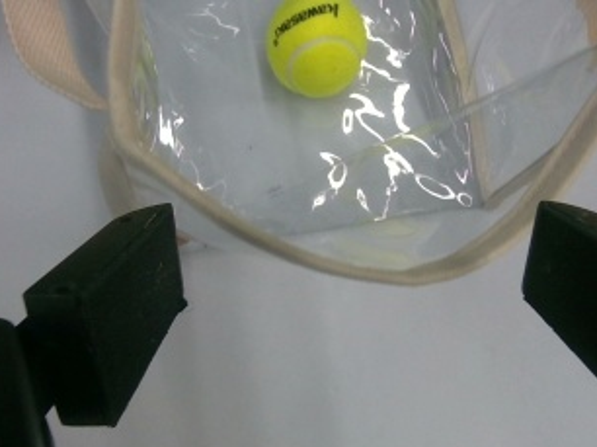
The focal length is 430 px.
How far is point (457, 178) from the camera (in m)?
0.318
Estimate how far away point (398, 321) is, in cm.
31.1
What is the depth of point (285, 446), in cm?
30.0
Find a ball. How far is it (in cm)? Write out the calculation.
Location: (315, 43)
Endpoints: (266, 49), (365, 49)
Size in the image = 365 - 266 = 99 px
True size ≈ 6.5 cm
Distance from the camera = focal length · true size / size in the image = 430 · 6.5 / 99 = 28.2 cm
